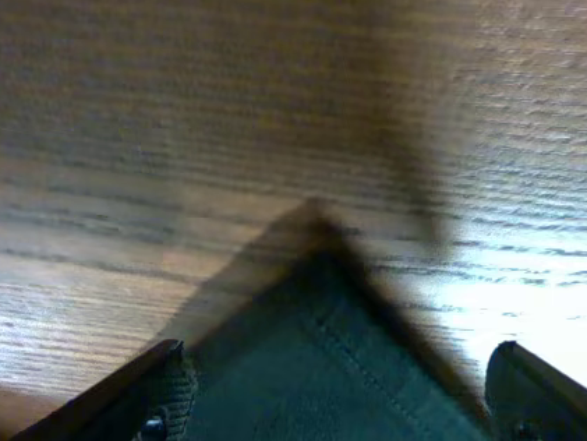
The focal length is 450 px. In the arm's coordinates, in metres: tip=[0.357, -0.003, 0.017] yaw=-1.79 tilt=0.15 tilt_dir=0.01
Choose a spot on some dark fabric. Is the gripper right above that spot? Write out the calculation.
Dark fabric: pixel (315, 384)
Spot straight below the gripper: (340, 308)
Error right in the image: about -0.006 m
Error up in the image: about -0.023 m
Image right, in the arm's axes = (cos(yaw), sin(yaw)) = (cos(-1.79), sin(-1.79)) = (-0.217, -0.976)
Image up, in the arm's axes = (-sin(yaw), cos(yaw)) = (0.976, -0.217)
Move = error right * image right + error up * image up = -0.006 * (-0.217, -0.976) + (-0.023) * (0.976, -0.217) = (-0.021, 0.011) m
Goal = tip + move = (0.357, -0.003) + (-0.021, 0.011) = (0.336, 0.008) m
Distance to move = sqrt((-0.021)^2 + 0.011^2) = 0.024 m
Lined up (within 0.02 m)? 0.024 >= 0.02, so no
